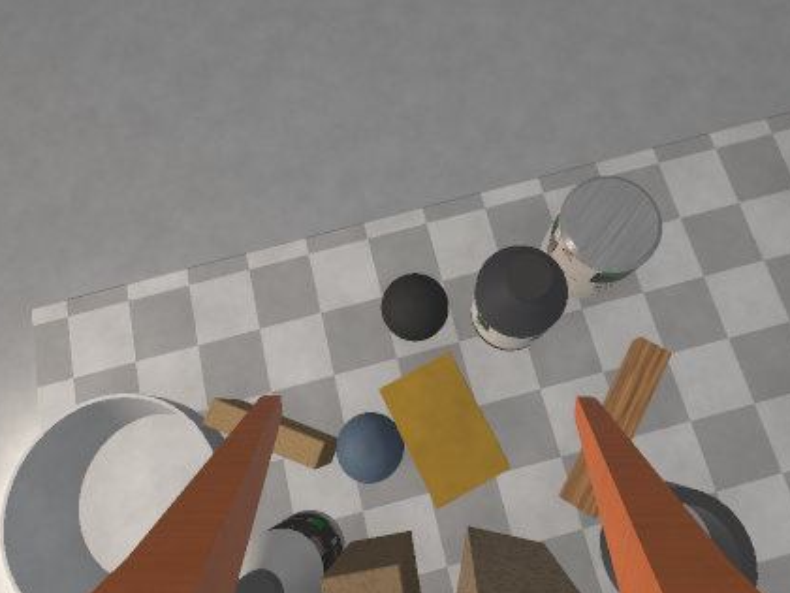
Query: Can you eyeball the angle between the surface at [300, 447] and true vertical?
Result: 89°.
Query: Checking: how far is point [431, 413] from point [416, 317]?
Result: 3.1 inches.
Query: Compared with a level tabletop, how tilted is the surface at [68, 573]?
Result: 78°.
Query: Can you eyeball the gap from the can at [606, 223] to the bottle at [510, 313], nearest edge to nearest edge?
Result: 0.5 inches.
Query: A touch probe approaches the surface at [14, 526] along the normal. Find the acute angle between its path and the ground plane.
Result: 2°.
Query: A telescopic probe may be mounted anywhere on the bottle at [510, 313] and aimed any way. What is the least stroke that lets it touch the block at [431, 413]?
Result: 1.3 inches.
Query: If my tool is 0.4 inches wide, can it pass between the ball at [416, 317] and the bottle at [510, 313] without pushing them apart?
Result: Yes.
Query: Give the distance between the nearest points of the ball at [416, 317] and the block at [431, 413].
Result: 0.9 inches.
